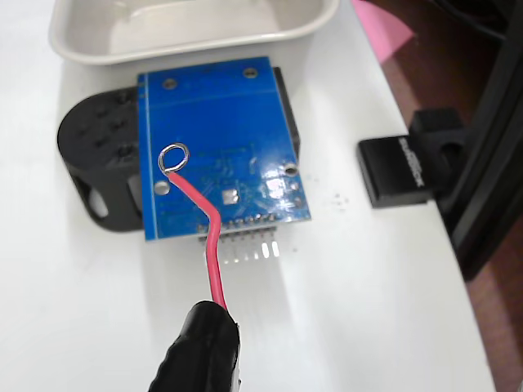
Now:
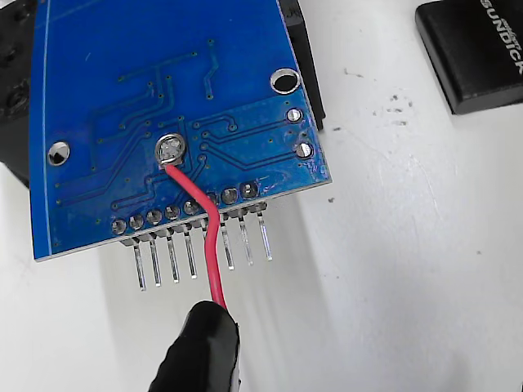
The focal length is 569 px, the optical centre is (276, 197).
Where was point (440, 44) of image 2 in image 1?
[369, 165]
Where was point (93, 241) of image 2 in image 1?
[184, 234]
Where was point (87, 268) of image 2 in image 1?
[135, 273]
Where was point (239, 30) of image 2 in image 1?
[268, 140]
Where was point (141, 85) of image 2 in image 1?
[213, 160]
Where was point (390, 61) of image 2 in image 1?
[337, 173]
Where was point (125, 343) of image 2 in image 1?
[159, 320]
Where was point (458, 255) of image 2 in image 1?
[369, 286]
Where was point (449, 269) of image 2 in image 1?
[363, 293]
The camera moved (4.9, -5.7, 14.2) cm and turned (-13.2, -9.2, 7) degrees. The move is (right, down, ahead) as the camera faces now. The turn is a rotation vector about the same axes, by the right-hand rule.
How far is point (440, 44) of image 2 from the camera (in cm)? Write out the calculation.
Same point in image 1: (369, 165)
Lens distortion: too large to triangulate
Depth by eye: about 22.6 cm
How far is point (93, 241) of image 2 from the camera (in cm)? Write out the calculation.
Same point in image 1: (184, 234)
Lens distortion: too large to triangulate
Depth by eye: about 14.9 cm
